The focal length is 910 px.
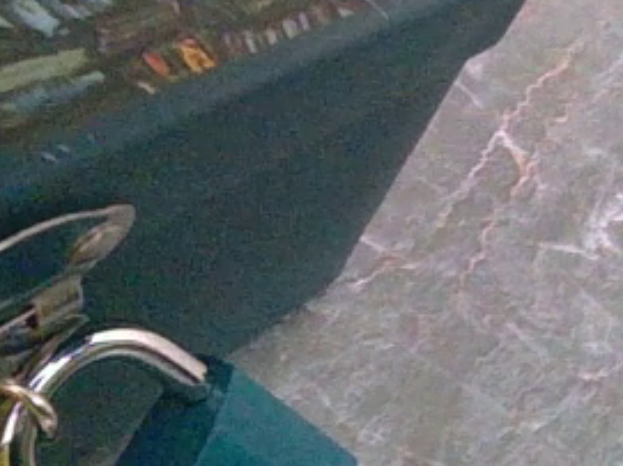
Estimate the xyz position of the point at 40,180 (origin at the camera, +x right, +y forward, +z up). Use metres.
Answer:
(-0.019, 0.066, 0.004)

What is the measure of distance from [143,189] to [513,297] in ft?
0.387

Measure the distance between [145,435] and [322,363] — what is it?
0.066m

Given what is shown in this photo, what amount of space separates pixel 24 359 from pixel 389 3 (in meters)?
0.048

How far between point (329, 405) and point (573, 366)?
54 mm

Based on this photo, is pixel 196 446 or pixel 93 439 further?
pixel 93 439

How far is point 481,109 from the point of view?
21.4 cm

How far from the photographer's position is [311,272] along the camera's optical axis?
146 millimetres

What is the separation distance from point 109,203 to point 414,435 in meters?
0.092

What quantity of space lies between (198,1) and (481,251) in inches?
4.60

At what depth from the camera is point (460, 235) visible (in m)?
0.185

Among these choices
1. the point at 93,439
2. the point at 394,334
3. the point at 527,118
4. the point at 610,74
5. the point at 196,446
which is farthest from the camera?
the point at 610,74

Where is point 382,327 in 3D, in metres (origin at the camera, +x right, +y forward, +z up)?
(0.013, 0.164, -0.017)

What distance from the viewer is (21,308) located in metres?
0.074

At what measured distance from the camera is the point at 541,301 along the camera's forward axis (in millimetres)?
182

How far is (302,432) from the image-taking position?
9.5 centimetres

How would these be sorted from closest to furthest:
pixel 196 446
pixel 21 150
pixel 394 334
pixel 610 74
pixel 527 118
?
pixel 21 150 → pixel 196 446 → pixel 394 334 → pixel 527 118 → pixel 610 74

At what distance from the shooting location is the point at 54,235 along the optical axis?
7.1 cm

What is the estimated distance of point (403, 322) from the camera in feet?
0.546

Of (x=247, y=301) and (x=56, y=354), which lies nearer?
(x=56, y=354)

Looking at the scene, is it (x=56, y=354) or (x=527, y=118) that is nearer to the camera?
(x=56, y=354)

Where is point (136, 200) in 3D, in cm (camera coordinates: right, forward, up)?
(-1.5, 7.8, 0.3)

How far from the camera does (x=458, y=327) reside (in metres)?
0.170
